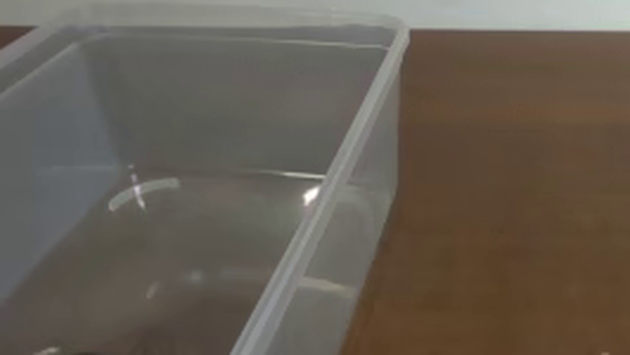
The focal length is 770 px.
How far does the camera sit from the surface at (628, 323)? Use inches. Around 12.9 in.
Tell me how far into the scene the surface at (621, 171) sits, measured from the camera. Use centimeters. It's 42.7 cm away.
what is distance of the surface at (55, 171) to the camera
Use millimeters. About 432 mm from the camera.
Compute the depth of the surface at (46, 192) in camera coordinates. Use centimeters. Depth: 42.5 cm.
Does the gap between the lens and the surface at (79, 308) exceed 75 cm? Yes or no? No.
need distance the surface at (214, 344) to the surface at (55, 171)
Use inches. ~5.4 in
